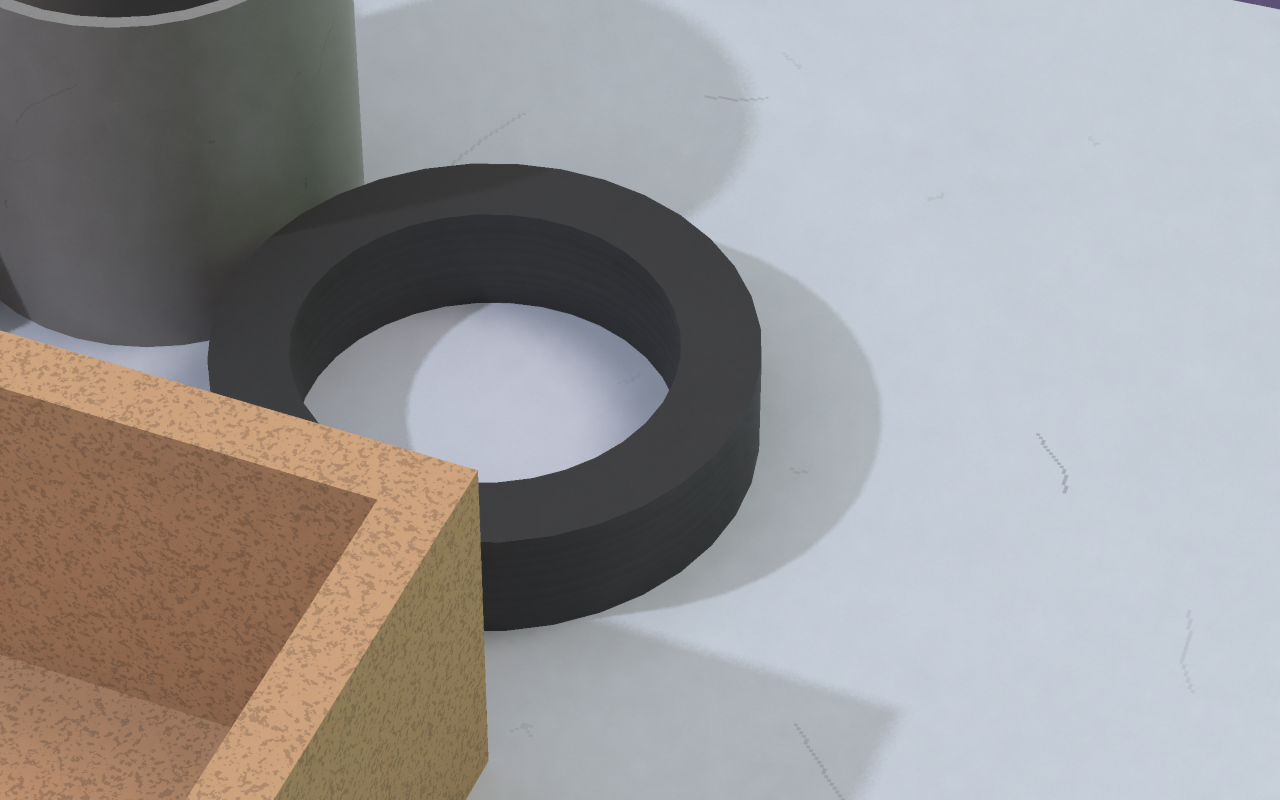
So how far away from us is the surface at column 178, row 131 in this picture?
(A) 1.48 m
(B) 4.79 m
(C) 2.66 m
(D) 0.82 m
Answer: D
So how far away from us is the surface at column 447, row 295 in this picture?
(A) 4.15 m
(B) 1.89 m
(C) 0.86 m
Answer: C
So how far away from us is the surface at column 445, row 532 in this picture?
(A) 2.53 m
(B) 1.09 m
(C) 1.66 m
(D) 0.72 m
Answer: D
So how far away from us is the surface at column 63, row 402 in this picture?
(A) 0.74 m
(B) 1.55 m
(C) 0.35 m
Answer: A
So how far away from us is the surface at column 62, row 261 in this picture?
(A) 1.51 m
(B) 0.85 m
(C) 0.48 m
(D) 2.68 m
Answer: B
